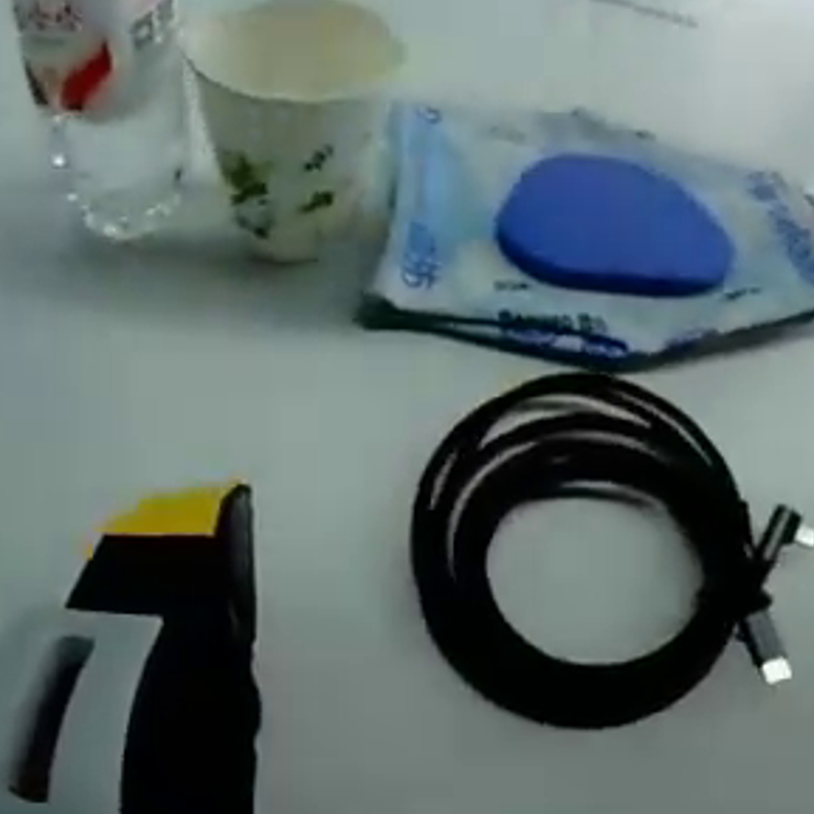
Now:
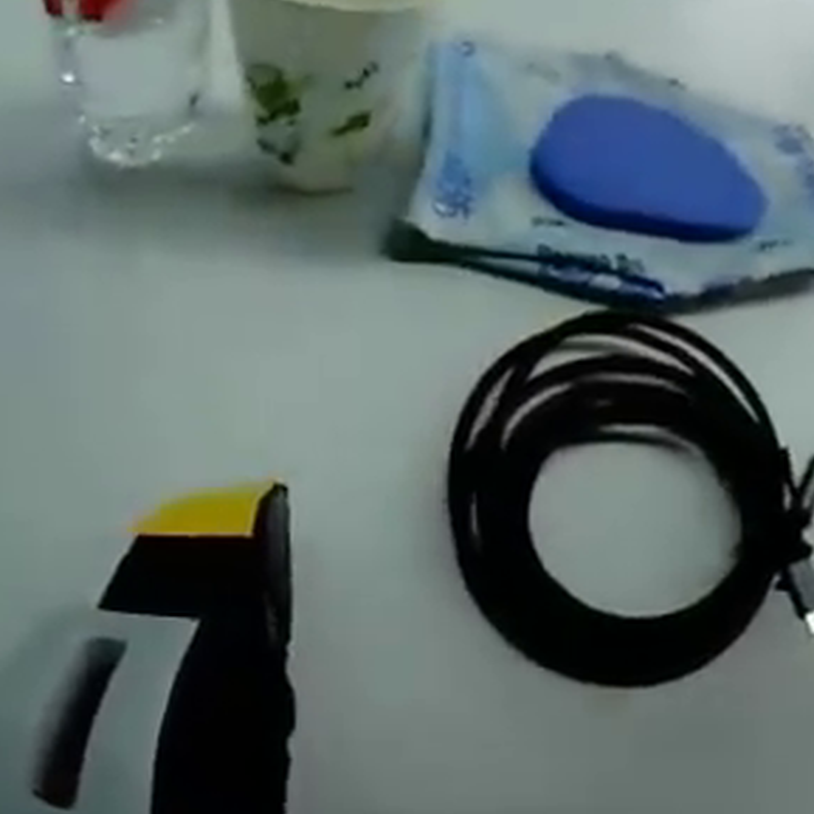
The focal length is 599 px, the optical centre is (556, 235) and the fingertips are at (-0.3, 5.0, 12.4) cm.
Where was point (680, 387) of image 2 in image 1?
[641, 443]
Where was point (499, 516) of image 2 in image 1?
[461, 569]
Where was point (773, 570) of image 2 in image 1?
[732, 620]
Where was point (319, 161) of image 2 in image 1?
[291, 235]
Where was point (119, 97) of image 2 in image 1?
[107, 175]
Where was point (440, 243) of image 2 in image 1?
[406, 311]
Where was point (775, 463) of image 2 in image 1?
[735, 516]
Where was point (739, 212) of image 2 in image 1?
[707, 264]
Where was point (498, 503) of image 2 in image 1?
[460, 556]
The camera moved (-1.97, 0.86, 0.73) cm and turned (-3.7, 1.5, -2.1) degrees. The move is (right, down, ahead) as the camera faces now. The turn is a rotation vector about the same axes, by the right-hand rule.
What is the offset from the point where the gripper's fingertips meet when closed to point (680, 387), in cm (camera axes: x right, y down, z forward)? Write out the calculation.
In image 1: (641, 443)
Lens distortion: small
Corrected for the turn = (641, 443) rotated by (3.7, -1.5, 2.1) degrees = (617, 403)
Disparity in x = 617 − 680 = -63 px
Pixels from centre = 617 − 556 = 61 px
Depth = (focal length × move right − pixels from centre × move ahead) / disparity = (599 × (-1.97) − 61 × 0.73) / (-63) = (-1180.03 − 44.53) / (-63) = -1224.56 / (-63) = 19.4 cm
Right of the camera ≈ 4.2 cm
Down from the camera ≈ 5.1 cm
Offset = (right, down, depth) − fingertips = (4.2, 5.1, 19.4) − (-0.3, 5.0, 12.4) = (4.5, 0.1, 7.0) cm
Between the fingers? no
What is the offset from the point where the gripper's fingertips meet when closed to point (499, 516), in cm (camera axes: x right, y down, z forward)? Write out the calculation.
In image 1: (461, 569)
Lens distortion: too large to triangulate
Depth by eye ≈ 14.5 cm
Right of the camera ≈ -1.5 cm
Down from the camera ≈ 7.4 cm
Offset = (right, down, depth) − fingertips = (-1.5, 7.4, 14.5) − (-0.3, 5.0, 12.4) = (-1.2, 2.4, 2.1) cm
Between the fingers? no
